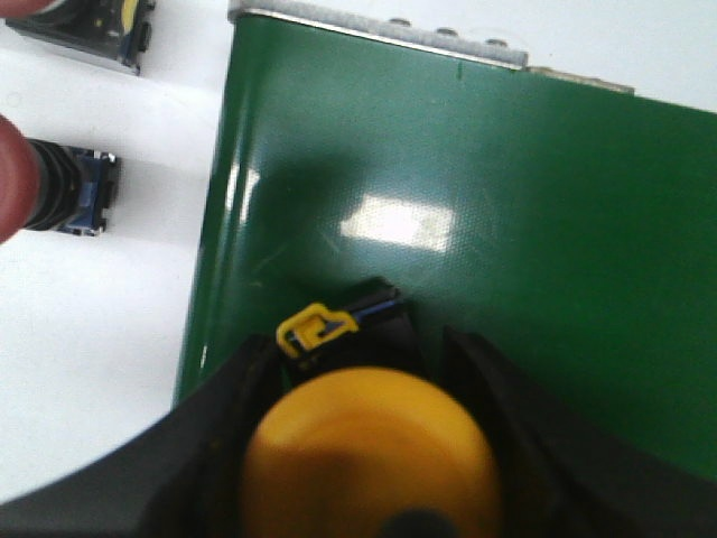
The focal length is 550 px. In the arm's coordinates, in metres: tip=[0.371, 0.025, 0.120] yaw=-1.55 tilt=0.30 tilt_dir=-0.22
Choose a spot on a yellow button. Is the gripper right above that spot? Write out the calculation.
Yellow button: at (370, 448)
Going straight down, the gripper lands at: (357, 403)
Gap right in the picture ≈ -0.002 m
Gap up in the picture ≈ 0.006 m, ignoring height (the point only appears below the landing spot because of the viewpoint)
Picture right, in the arm's axes = (cos(yaw), sin(yaw)) = (cos(-1.55), sin(-1.55)) = (0.021, -1.000)
Picture up, in the arm's axes = (-sin(yaw), cos(yaw)) = (1.000, 0.021)
Move = gap right × picture right + gap up × picture up = -0.002 × (0.021, -1.000) + 0.006 × (1.000, 0.021) = (0.006, 0.002) m
Target = tip + move = (0.371, 0.025) + (0.006, 0.002) = (0.377, 0.027) m
Distance to move = √(0.006² + 0.002²) = 0.006 m
Lined up (within 0.02 m)? 0.006 < 0.02, so yes
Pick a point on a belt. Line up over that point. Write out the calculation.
Belt: at (504, 223)
Going straight down, the gripper lands at: (357, 403)
Gap right in the picture ≈ 0.044 m
Gap up in the picture ≈ 0.039 m
Picture right, in the arm's axes = (cos(yaw), sin(yaw)) = (cos(-1.55), sin(-1.55)) = (0.021, -1.000)
Picture up, in the arm's axes = (-sin(yaw), cos(yaw)) = (1.000, 0.021)
Move = gap right × picture right + gap up × picture up = 0.044 × (0.021, -1.000) + 0.039 × (1.000, 0.021) = (0.040, -0.043) m
Target = tip + move = (0.371, 0.025) + (0.040, -0.043) = (0.411, -0.018) m
Distance to move = √(0.040² + (-0.043)²) = 0.059 m
Already lined up (within 0.02 m)? 0.059 ≥ 0.02, so no
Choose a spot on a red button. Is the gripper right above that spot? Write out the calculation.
Red button: at (50, 189)
Going straight down, the gripper lands at: (357, 403)
Gap right in the picture ≈ -0.086 m
Gap up in the picture ≈ 0.043 m
Picture right, in the arm's axes = (cos(yaw), sin(yaw)) = (cos(-1.55), sin(-1.55)) = (0.021, -1.000)
Picture up, in the arm's axes = (-sin(yaw), cos(yaw)) = (1.000, 0.021)
Move = gap right × picture right + gap up × picture up = -0.086 × (0.021, -1.000) + 0.043 × (1.000, 0.021) = (0.041, 0.087) m
Target = tip + move = (0.371, 0.025) + (0.041, 0.087) = (0.412, 0.112) m
Distance to move = √(0.041² + 0.087²) = 0.096 m
Lined up (within 0.02 m)? 0.096 ≥ 0.02, so no
